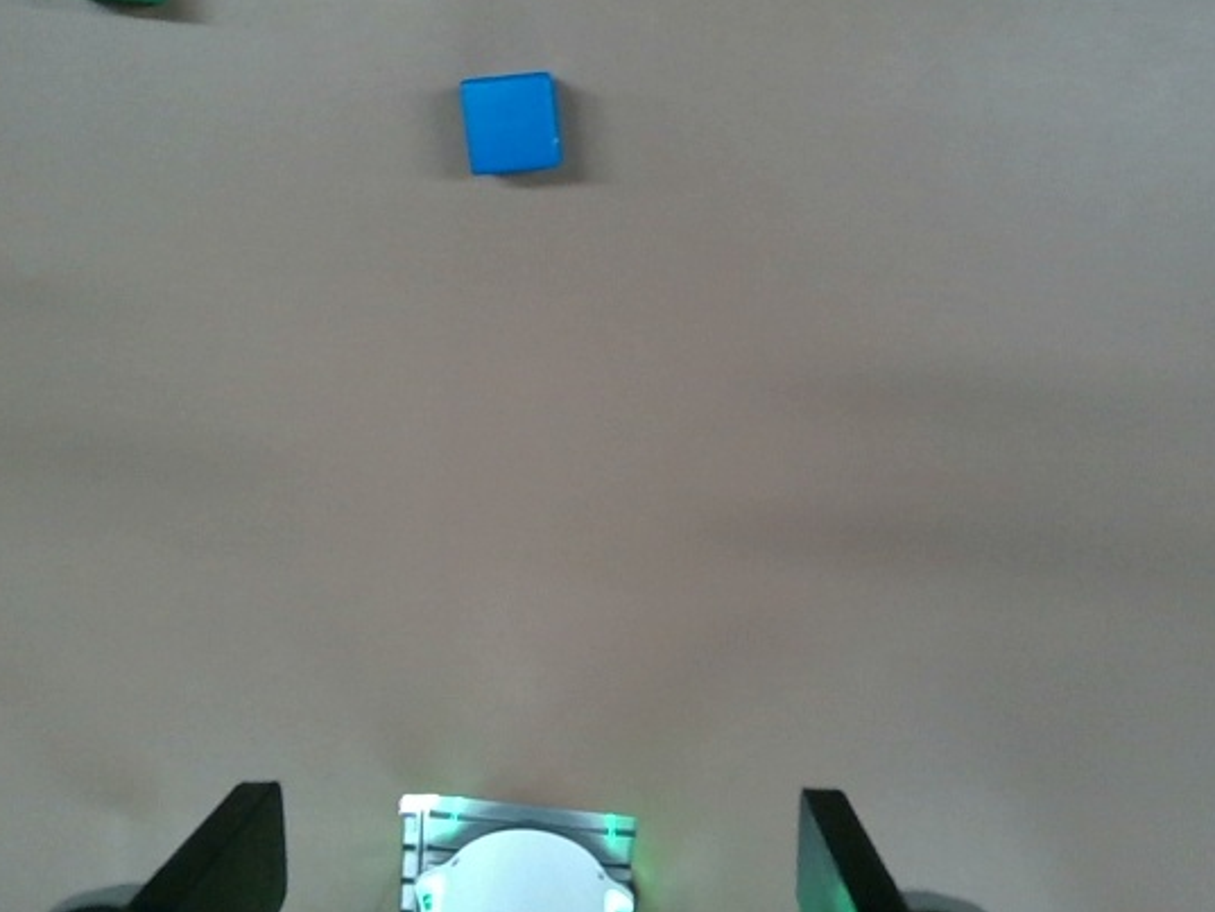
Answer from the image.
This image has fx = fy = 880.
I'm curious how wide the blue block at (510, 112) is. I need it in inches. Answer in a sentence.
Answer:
My estimate is 2.0 inches.
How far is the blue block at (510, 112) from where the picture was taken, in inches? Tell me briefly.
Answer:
About 18.8 inches from the camera.
